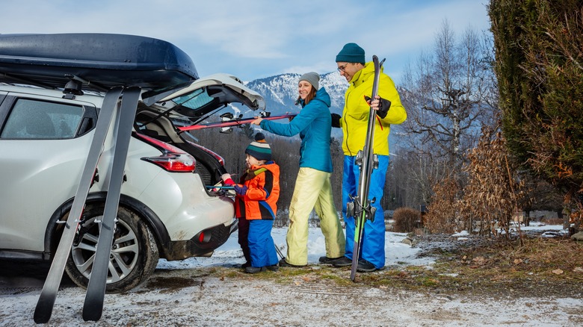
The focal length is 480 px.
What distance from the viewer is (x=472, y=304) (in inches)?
136

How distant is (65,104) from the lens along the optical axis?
4000 millimetres

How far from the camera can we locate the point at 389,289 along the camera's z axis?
13.1 ft

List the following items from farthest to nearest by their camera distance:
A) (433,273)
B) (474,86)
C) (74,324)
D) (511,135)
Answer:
(474,86) → (511,135) → (433,273) → (74,324)

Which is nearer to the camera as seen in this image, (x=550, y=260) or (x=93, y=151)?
(x=93, y=151)

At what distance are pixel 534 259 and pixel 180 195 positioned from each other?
3.63m

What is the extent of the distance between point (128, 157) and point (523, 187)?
5.43 m

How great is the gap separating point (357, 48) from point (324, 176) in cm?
139

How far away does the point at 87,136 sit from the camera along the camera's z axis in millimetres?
3906

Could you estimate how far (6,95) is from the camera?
4074 millimetres

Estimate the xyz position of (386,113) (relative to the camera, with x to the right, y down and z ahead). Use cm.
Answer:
(88, -47, 450)

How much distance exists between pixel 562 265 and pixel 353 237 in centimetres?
203

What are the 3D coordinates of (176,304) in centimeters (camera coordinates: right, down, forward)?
(-84, 103, 350)

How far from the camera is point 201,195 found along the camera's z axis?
414 cm

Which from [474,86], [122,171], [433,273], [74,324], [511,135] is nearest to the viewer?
[74,324]

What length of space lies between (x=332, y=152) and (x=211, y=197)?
204 feet

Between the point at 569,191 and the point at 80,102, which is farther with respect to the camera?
the point at 569,191

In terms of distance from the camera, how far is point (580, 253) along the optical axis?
4945 millimetres

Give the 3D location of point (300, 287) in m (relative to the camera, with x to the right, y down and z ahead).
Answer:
(0.07, 1.05, 4.09)

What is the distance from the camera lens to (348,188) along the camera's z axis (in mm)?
4984

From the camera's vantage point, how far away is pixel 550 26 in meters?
4.84

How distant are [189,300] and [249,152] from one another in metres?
1.63

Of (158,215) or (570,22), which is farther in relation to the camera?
(570,22)
